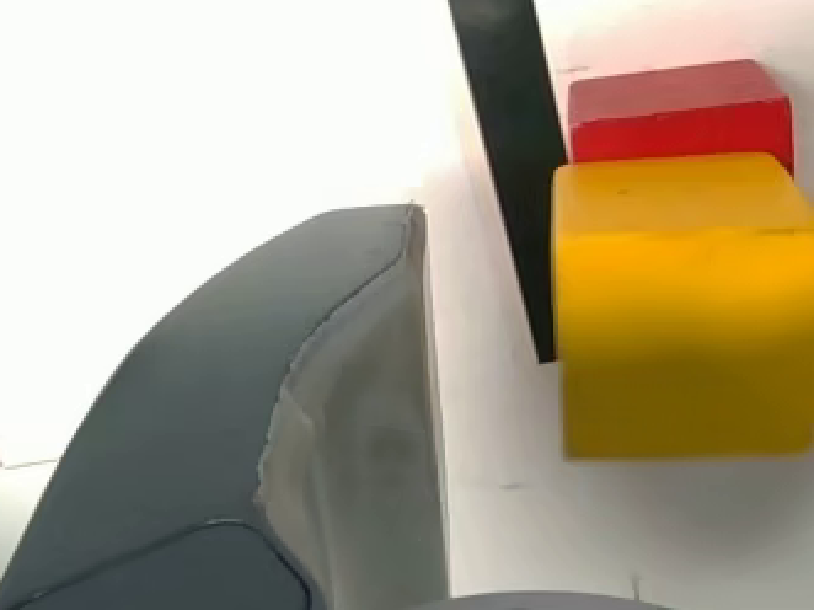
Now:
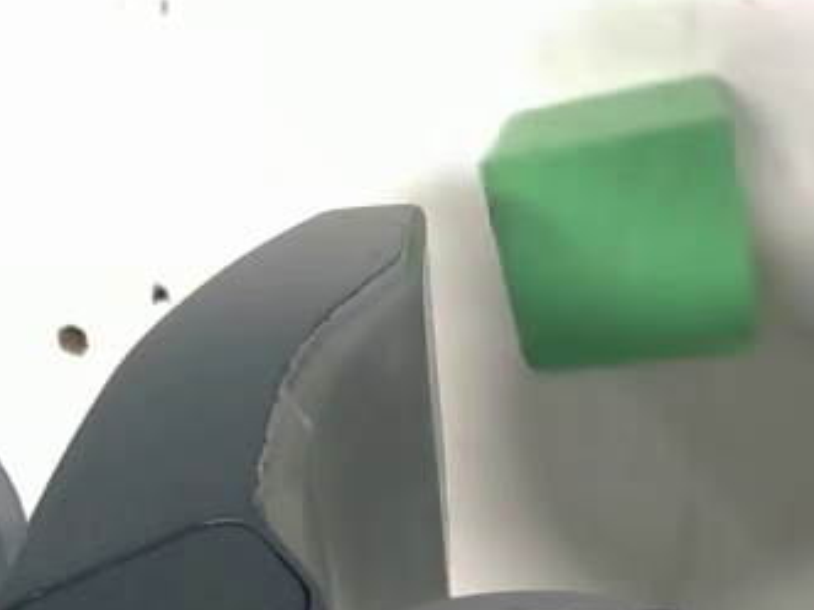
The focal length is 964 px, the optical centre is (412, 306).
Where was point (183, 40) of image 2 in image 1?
out of view
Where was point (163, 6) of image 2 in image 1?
out of view
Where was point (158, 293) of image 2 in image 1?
out of view
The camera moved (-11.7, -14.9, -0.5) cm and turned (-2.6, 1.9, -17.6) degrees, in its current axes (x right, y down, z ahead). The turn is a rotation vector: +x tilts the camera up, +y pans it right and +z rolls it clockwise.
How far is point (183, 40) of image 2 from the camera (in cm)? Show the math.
Match in image 1: out of view, so can't triangulate
Depth by eye ≈ 20.2 cm
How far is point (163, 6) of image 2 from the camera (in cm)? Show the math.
Match in image 1: out of view, so can't triangulate
Depth by eye ≈ 20.0 cm
